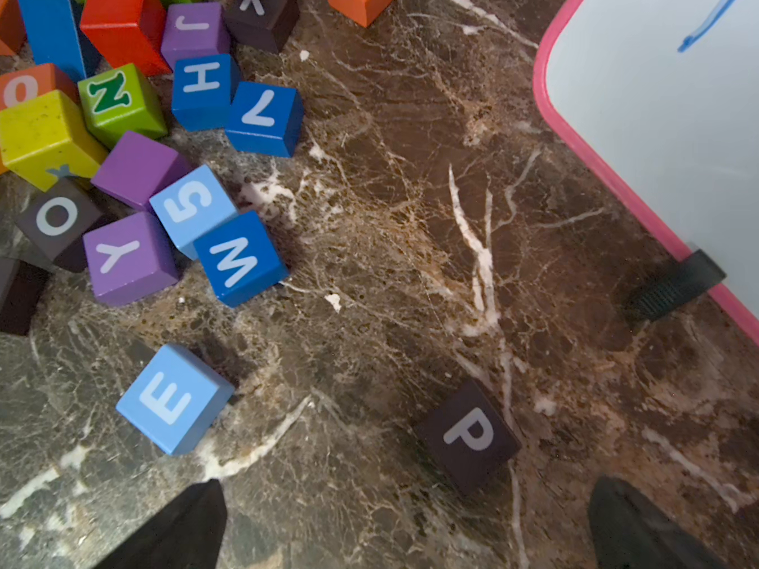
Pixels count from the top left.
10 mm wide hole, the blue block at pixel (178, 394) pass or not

No.

